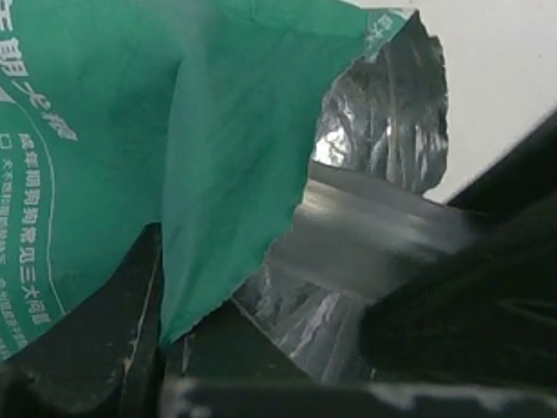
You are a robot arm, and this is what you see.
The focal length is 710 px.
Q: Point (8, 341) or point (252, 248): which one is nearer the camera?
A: point (252, 248)
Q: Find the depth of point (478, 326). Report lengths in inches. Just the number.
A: 5.8
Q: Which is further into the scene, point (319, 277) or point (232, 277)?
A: point (319, 277)
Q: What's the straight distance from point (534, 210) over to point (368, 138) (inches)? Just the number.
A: 2.2
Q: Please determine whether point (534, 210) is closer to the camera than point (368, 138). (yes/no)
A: Yes.
